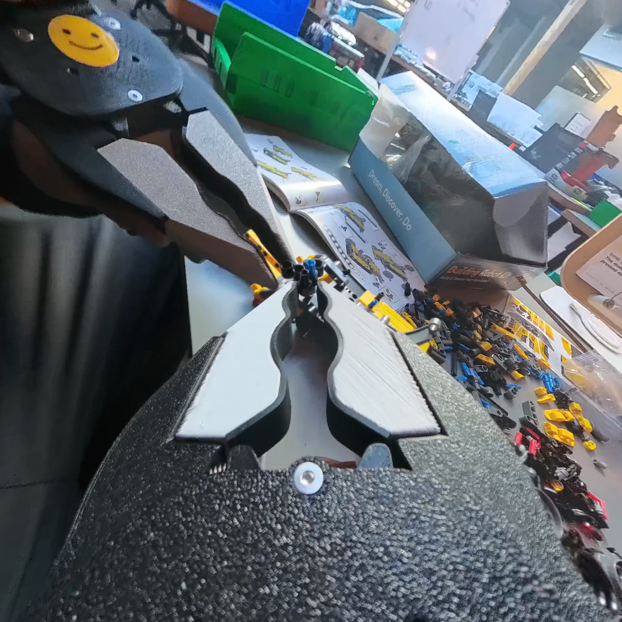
The Euclidean distance from the blue pin at (311, 265) to the blue box at (437, 188) measures 11.0 inches.
The open instruction booklet at (353, 235) and the spot at (256, 482) are 12.7 inches apart.
Looking through the camera, the blue pin at (311, 265) is about 5.6 inches away.
Depth-wise, of the spot at (155, 407) and the blue box at (437, 188), the nearer is the spot at (155, 407).
